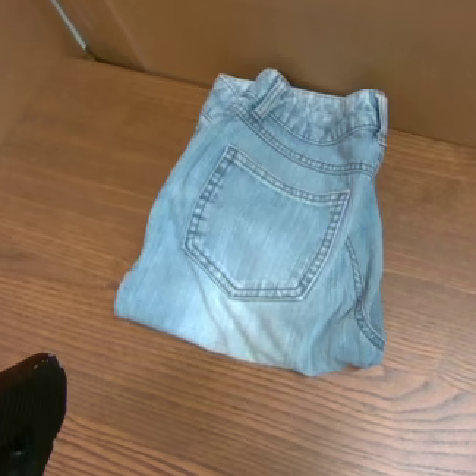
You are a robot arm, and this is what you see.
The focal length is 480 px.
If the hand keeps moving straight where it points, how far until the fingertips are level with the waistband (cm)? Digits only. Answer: 41.7
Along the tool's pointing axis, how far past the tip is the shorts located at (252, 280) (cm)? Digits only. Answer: 26.9
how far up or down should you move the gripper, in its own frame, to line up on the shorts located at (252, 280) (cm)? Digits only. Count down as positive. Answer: 15.8
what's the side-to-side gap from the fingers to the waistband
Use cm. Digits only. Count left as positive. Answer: -2.3
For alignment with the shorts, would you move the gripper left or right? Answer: left
